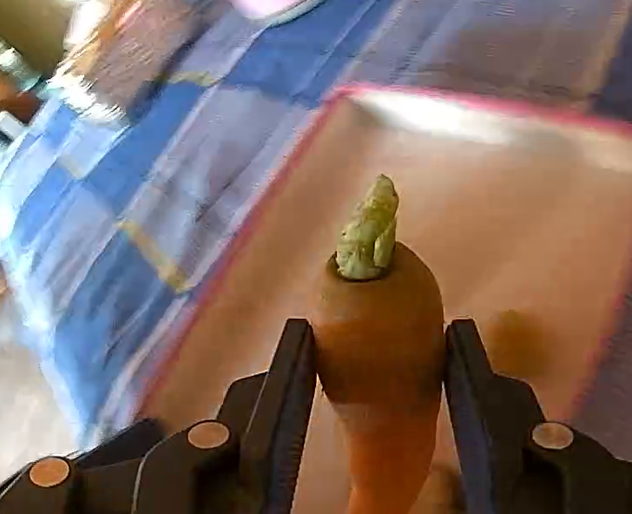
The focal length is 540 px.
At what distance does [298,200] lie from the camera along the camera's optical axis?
11.94 inches

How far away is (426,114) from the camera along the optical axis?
0.274m

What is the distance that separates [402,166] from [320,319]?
0.622 feet

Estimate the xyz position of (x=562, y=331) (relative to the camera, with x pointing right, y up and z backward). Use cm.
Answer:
(9.7, -3.2, -19.6)

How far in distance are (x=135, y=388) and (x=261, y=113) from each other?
0.224 m

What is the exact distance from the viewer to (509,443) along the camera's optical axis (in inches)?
3.05

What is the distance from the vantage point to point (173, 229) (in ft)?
1.304

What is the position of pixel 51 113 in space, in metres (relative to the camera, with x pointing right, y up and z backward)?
(-0.484, 0.242, -0.858)

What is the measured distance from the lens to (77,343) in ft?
1.341

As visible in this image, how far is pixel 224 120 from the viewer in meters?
0.434

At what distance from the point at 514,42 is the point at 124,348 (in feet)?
1.069

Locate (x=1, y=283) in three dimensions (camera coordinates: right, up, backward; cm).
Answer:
(-124.0, -13.8, -184.3)

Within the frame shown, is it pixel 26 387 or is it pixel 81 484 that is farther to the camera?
pixel 26 387

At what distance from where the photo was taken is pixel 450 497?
0.177 meters

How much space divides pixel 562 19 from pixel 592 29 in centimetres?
2.4

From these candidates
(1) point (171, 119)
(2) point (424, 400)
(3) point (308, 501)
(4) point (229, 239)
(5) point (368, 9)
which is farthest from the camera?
(1) point (171, 119)

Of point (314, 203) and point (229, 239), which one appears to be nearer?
point (314, 203)

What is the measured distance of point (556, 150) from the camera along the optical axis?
228 millimetres

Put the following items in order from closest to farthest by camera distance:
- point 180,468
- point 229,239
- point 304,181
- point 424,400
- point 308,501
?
point 180,468 → point 424,400 → point 308,501 → point 304,181 → point 229,239

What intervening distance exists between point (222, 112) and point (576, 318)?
1.125 ft

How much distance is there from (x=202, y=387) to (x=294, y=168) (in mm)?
136

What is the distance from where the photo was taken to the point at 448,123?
269mm
